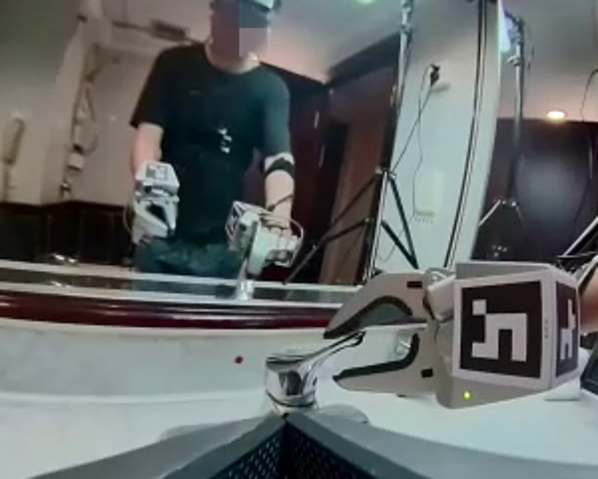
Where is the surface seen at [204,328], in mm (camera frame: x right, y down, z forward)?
(-112, 104, 335)

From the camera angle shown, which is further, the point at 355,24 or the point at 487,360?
the point at 355,24

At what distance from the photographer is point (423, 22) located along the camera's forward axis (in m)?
1.05

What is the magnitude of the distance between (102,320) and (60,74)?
65.38 inches

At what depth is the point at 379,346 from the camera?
48.3 cm

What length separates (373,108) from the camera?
1.96 metres

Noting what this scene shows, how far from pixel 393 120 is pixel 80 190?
1.94m

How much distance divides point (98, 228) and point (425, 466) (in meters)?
2.22

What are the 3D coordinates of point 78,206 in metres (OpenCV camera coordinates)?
(-1.435, -0.238, 1.699)

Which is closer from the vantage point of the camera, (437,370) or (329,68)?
(437,370)

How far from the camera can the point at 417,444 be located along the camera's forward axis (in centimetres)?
7.8

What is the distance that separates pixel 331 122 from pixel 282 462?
2.27m

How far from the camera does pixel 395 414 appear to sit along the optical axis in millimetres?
392

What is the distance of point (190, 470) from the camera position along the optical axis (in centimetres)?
6.2

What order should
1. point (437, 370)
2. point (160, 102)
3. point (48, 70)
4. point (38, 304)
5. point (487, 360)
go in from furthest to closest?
1. point (48, 70)
2. point (160, 102)
3. point (38, 304)
4. point (437, 370)
5. point (487, 360)

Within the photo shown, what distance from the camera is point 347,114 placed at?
207.6cm

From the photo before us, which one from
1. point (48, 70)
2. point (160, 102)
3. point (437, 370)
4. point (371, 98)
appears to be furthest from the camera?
point (371, 98)

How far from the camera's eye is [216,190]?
3.182 ft

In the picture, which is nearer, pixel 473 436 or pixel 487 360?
pixel 487 360

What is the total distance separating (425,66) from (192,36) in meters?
1.53

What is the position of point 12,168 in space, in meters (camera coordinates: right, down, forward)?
(-1.419, -0.386, 1.140)

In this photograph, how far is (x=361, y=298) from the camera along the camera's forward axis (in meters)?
0.27
